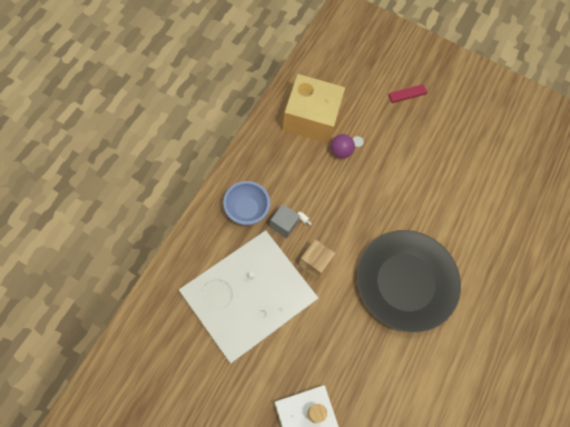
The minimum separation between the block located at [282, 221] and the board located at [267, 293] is 1.1 centimeters.
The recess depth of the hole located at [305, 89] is 1.9 centimeters.
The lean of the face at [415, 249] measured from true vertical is 65 deg.
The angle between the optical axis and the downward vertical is 22 deg.
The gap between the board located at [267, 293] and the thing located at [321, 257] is 1.0 centimeters.
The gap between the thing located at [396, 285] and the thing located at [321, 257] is 4.4 centimeters.
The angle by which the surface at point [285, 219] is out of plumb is 90 deg.
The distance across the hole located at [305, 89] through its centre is 3.0 centimeters.
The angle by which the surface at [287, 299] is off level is 0 deg.
